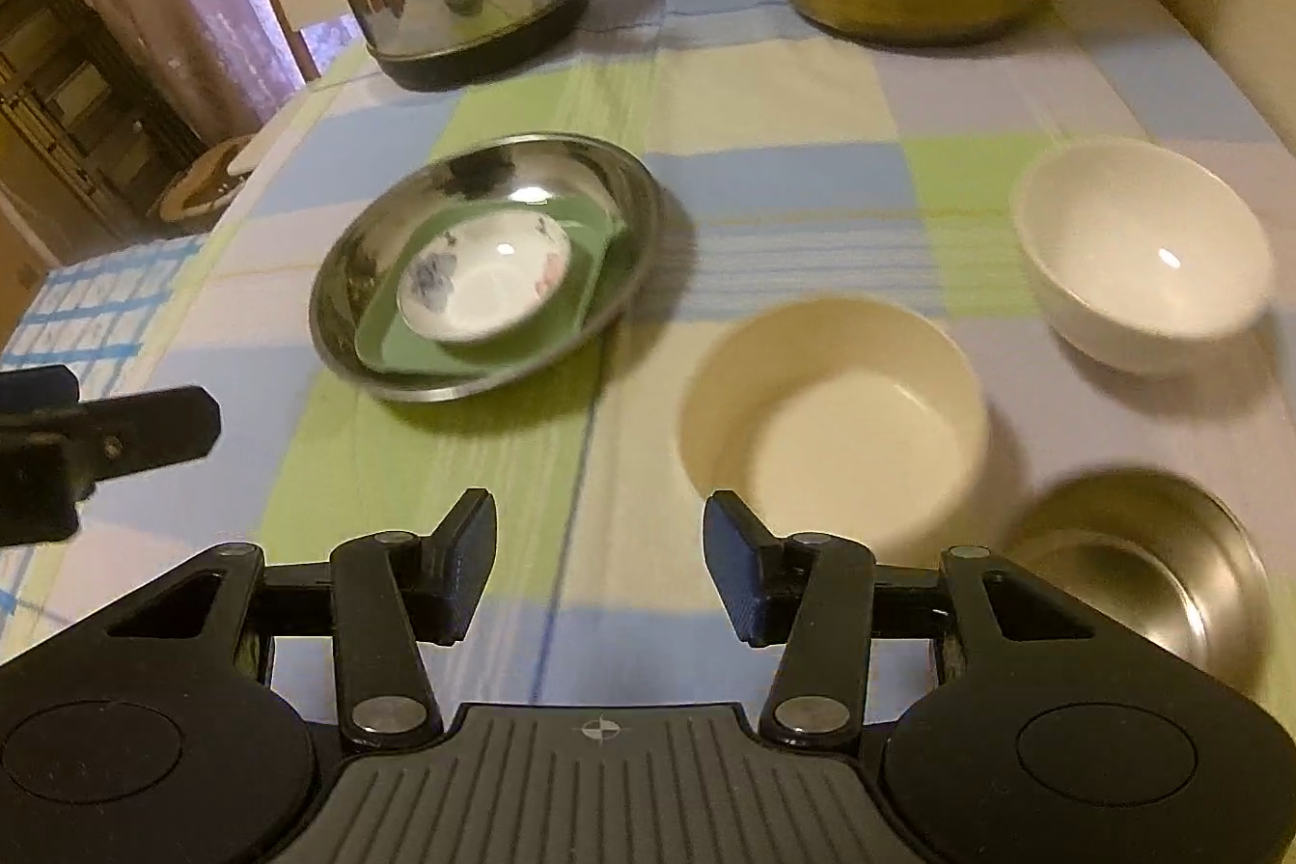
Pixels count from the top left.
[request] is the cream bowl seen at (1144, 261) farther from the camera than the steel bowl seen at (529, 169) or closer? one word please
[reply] closer
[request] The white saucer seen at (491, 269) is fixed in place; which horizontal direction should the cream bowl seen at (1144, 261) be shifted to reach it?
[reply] left
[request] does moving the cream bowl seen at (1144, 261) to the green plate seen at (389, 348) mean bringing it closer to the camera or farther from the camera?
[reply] farther
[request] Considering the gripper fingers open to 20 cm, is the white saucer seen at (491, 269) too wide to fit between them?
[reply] nope
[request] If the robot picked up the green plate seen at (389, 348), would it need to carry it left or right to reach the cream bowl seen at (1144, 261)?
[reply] right
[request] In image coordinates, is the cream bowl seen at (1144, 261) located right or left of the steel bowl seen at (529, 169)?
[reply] right
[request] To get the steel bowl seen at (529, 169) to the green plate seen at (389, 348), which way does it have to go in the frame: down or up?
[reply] down
